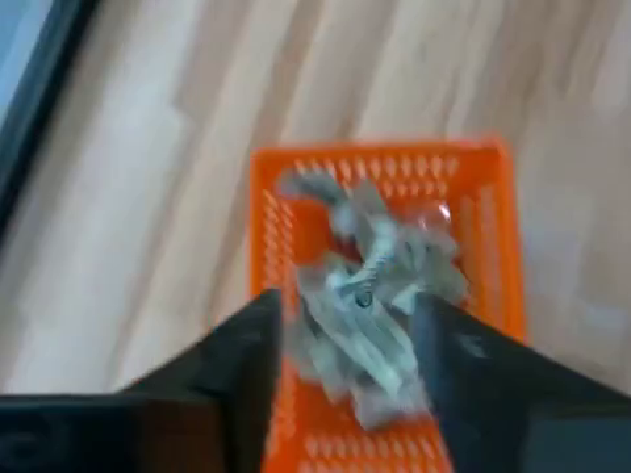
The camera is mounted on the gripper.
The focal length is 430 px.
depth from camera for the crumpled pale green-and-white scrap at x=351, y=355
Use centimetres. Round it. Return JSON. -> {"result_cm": 20}
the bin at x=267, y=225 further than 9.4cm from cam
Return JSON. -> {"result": true}
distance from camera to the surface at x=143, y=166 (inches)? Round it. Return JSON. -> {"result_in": 10}
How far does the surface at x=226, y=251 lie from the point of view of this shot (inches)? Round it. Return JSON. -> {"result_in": 10}
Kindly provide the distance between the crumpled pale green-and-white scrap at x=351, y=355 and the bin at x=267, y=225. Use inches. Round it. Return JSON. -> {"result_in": 3}
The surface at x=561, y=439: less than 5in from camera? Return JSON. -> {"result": true}
